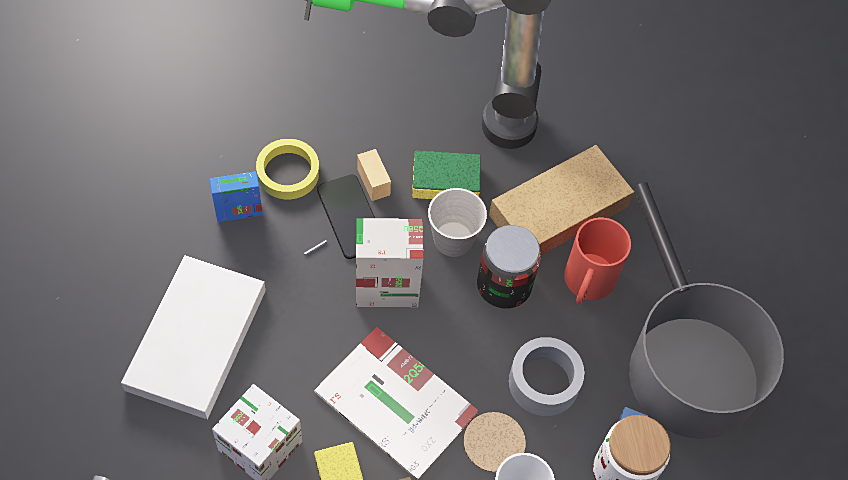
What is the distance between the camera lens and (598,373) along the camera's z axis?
182.0 cm

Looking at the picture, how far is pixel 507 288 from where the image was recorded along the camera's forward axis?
1.797 m

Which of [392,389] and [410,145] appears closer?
[392,389]

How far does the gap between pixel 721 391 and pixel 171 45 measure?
1063mm

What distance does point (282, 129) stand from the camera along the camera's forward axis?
199.9 centimetres

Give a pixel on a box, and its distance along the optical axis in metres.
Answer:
(388, 262), 1.725 metres

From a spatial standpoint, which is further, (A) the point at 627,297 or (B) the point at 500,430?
(A) the point at 627,297

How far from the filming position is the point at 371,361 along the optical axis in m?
1.799

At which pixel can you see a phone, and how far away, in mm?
[345, 209], 1923 mm

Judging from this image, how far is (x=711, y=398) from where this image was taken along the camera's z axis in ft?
5.924

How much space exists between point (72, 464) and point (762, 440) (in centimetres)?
99.1

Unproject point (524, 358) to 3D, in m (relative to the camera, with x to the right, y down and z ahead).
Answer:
(0.146, 0.172, 1.773)

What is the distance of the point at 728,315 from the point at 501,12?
2.230ft

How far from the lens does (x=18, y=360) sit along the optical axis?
1.784 m

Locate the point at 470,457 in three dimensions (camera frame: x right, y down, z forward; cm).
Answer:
(6.6, 31.1, 174.4)

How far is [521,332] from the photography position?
1.846 metres

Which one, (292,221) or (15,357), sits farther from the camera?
(292,221)

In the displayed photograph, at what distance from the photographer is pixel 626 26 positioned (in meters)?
2.137

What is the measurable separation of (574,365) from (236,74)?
75.6 cm
